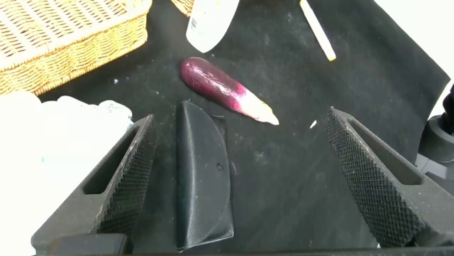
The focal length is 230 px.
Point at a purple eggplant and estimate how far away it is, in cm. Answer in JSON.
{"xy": [203, 77], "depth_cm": 32.3}
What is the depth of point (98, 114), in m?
0.213
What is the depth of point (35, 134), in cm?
18.8
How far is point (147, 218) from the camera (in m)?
0.262
